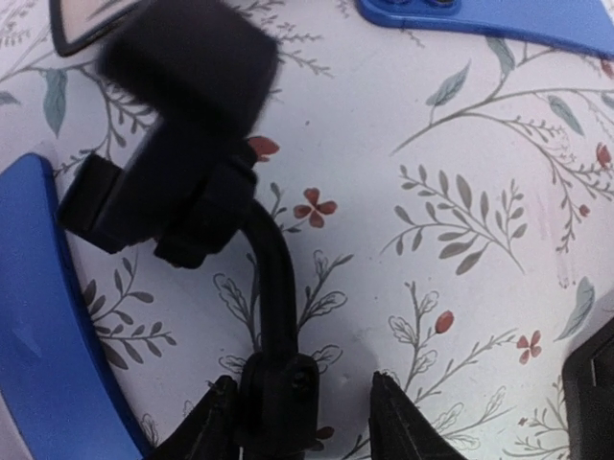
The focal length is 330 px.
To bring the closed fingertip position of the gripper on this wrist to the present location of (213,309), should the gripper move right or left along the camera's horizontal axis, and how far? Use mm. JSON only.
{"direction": "left", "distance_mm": 29}

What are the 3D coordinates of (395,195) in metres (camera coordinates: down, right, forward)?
(-0.009, 0.029, 0.100)

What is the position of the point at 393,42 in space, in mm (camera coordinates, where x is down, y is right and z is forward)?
(-67, 33, 104)

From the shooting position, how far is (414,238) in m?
0.098

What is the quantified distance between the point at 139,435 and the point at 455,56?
184 millimetres

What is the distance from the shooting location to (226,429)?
7.0 centimetres

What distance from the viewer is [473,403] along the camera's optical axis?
0.304ft

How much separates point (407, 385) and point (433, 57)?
0.115m

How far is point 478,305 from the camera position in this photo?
96 millimetres

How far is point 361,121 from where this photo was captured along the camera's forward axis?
0.102m

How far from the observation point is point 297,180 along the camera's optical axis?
0.331ft

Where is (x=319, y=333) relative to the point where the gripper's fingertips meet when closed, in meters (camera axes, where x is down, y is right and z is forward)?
(-0.019, 0.005, 0.003)

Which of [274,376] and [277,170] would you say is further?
[277,170]

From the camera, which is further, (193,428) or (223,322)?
(223,322)

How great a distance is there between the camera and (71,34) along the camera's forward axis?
0.302ft

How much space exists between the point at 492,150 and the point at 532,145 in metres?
0.020

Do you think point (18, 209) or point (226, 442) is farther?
point (18, 209)

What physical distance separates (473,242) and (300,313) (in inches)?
2.38

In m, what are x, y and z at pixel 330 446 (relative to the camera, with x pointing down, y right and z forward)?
(0.075, 0.009, 0.093)

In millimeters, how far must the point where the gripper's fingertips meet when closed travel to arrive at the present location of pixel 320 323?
23

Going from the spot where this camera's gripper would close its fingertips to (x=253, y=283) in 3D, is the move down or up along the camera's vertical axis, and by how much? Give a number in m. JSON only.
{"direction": "up", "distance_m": 0.034}

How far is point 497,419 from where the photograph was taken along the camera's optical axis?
0.301ft

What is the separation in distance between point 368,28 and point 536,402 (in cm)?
15.6

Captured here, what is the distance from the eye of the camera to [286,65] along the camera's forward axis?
0.104m

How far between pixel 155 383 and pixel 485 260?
0.120 metres
